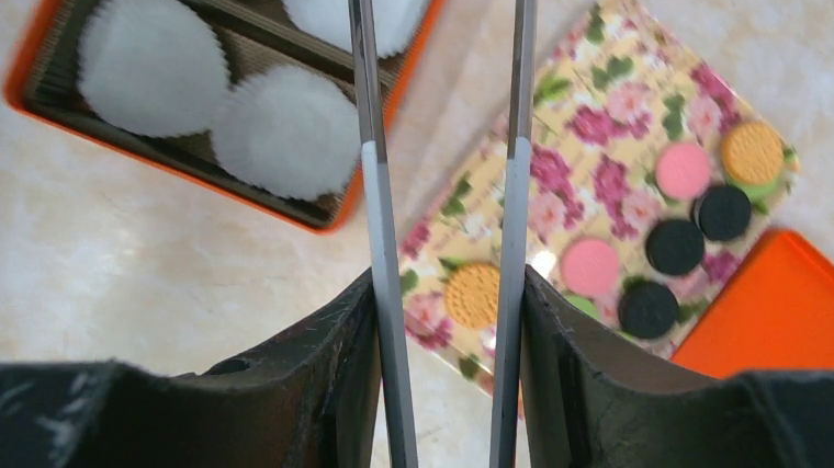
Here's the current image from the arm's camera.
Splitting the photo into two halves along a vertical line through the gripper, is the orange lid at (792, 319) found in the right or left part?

right

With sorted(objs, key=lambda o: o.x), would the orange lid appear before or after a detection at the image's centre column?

after

